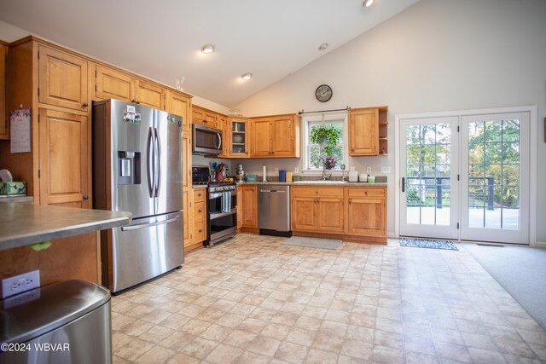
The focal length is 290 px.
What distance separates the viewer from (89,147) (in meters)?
2.67

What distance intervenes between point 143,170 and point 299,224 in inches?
110

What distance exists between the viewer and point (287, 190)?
16.0ft

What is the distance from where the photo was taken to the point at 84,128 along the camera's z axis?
2.64m

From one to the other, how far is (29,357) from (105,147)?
211 centimetres

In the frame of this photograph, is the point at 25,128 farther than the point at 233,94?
No

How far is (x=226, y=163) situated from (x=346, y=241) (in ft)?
9.01

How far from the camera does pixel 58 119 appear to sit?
8.04 ft

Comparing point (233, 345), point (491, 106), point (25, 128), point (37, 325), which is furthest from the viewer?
point (491, 106)

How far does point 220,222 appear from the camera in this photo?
459 cm

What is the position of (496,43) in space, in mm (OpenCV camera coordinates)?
(3352, -2069, 4309)

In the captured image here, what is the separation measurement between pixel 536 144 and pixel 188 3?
5012 millimetres

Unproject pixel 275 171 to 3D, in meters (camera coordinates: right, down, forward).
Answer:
(0.06, -0.20, 5.66)

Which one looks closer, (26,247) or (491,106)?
(26,247)

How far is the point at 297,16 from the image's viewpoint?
12.8 feet

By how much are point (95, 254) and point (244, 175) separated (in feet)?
14.5

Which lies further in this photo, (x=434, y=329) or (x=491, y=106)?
(x=491, y=106)

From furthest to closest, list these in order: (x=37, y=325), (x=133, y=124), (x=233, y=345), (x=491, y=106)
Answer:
(x=491, y=106) → (x=133, y=124) → (x=233, y=345) → (x=37, y=325)

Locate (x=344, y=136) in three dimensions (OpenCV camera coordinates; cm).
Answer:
(129, -82, 523)

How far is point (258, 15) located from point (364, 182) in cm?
292

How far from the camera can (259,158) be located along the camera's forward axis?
18.9ft

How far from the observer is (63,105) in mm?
2479

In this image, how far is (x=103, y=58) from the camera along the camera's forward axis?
3373 millimetres
